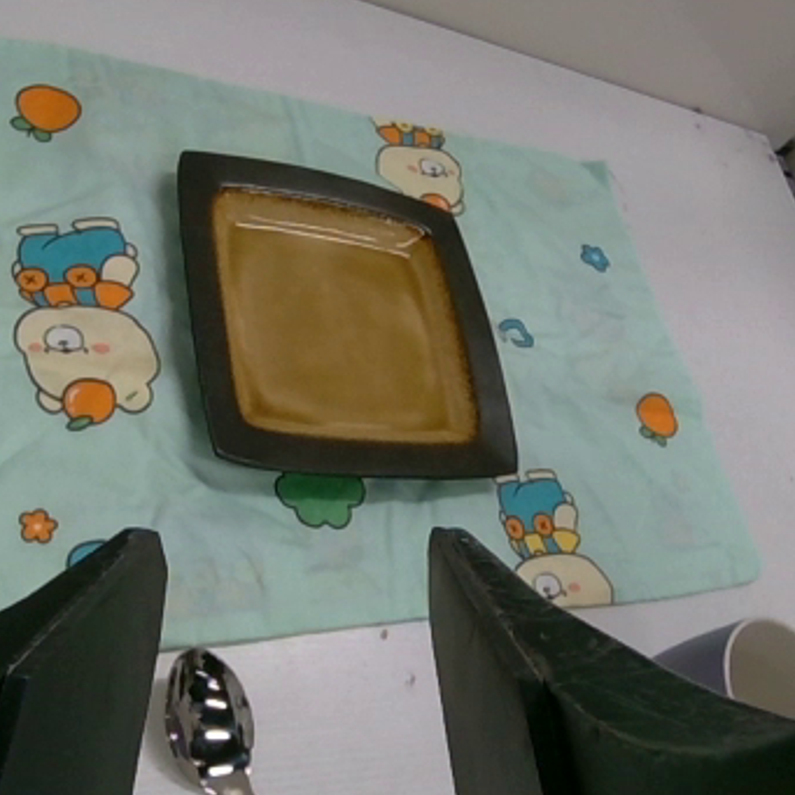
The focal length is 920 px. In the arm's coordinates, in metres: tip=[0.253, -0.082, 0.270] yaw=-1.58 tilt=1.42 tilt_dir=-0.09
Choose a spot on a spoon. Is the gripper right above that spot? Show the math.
Spoon: pixel (208, 712)
Going straight down, the gripper lands at: (13, 781)
Error right in the image ≈ 0.072 m
Error up in the image ≈ 0.030 m
Image right, in the arm's axes = (cos(yaw), sin(yaw)) = (cos(-1.58), sin(-1.58)) = (-0.009, -1.000)
Image up, in the arm's axes = (-sin(yaw), cos(yaw)) = (1.000, -0.009)
Move = error right × image right + error up × image up = 0.072 × (-0.009, -1.000) + 0.030 × (1.000, -0.009) = (0.029, -0.072) m
Goal = tip + move = (0.253, -0.082) + (0.029, -0.072) = (0.282, -0.154) m
Distance to move = √(0.029² + (-0.072)²) = 0.078 m
Lined up (within 0.02 m)? 0.078 ≥ 0.02, so no
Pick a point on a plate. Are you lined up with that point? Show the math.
Plate: pixel (348, 360)
Going straight down, the gripper lands at: (13, 781)
Error right in the image ≈ 0.149 m
Error up in the image ≈ 0.238 m
Image right, in the arm's axes = (cos(yaw), sin(yaw)) = (cos(-1.58), sin(-1.58)) = (-0.009, -1.000)
Image up, in the arm's axes = (-sin(yaw), cos(yaw)) = (1.000, -0.009)
Move = error right × image right + error up × image up = 0.149 × (-0.009, -1.000) + 0.238 × (1.000, -0.009) = (0.237, -0.151) m
Goal = tip + move = (0.253, -0.082) + (0.237, -0.151) = (0.490, -0.233) m
Distance to move = √(0.237² + (-0.151)²) = 0.281 m
Lined up (within 0.02 m)? 0.281 ≥ 0.02, so no
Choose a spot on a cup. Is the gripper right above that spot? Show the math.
Cup: pixel (756, 663)
Going straight down, the gripper lands at: (13, 781)
Error right in the image ≈ 0.345 m
Error up in the image ≈ 0.068 m
Image right, in the arm's axes = (cos(yaw), sin(yaw)) = (cos(-1.58), sin(-1.58)) = (-0.009, -1.000)
Image up, in the arm's axes = (-sin(yaw), cos(yaw)) = (1.000, -0.009)
Move = error right × image right + error up × image up = 0.345 × (-0.009, -1.000) + 0.068 × (1.000, -0.009) = (0.065, -0.346) m
Goal = tip + move = (0.253, -0.082) + (0.065, -0.346) = (0.318, -0.428) m
Distance to move = √(0.065² + (-0.346)²) = 0.352 m
Lined up (within 0.02 m)? 0.352 ≥ 0.02, so no
